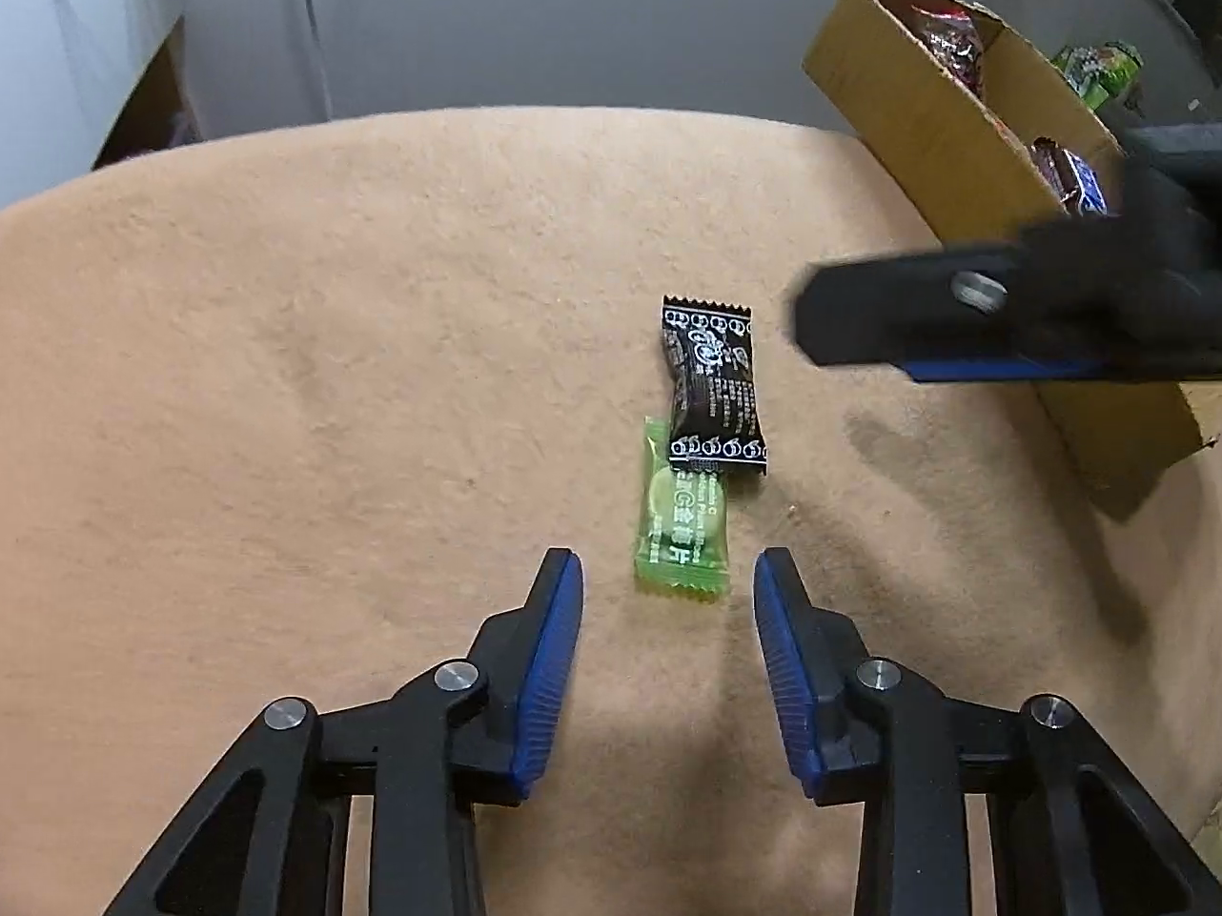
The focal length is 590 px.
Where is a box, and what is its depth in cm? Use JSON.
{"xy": [955, 152], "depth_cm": 19.9}
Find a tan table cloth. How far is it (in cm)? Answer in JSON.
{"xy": [261, 414], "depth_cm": 12.4}
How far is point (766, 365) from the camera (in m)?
0.176
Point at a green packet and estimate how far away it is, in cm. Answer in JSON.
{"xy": [680, 547], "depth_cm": 14.2}
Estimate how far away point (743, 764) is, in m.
0.128
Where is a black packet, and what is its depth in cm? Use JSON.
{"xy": [717, 436], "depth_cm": 15.4}
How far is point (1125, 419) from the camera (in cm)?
17.9
